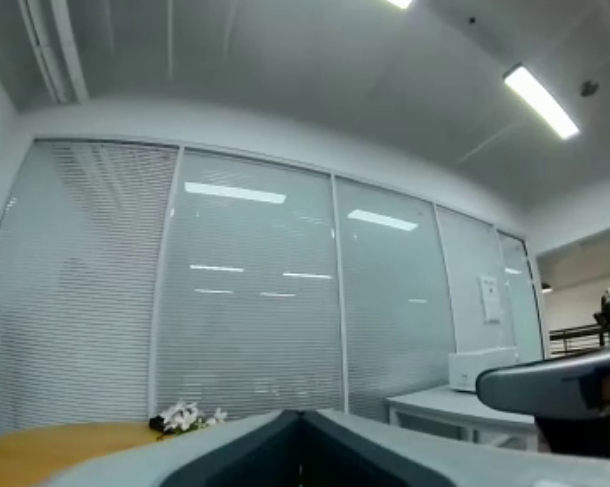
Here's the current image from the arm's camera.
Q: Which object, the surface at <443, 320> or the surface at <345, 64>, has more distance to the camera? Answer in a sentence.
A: Out of the surface at <443, 320> and the surface at <345, 64>, the one further from the camera is the surface at <345, 64>.
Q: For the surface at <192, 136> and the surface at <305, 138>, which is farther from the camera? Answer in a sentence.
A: Between the surface at <192, 136> and the surface at <305, 138>, the object deeper in the scene is the surface at <305, 138>.
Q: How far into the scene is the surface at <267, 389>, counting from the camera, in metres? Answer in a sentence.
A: In camera coordinates, the surface at <267, 389> has a depth of 1.30 m.
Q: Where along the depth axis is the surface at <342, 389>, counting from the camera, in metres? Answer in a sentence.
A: In camera coordinates, the surface at <342, 389> has a depth of 1.46 m.
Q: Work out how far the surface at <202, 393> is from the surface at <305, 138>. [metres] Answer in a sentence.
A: The real-world distance between the surface at <202, 393> and the surface at <305, 138> is approximately 2.05 m.
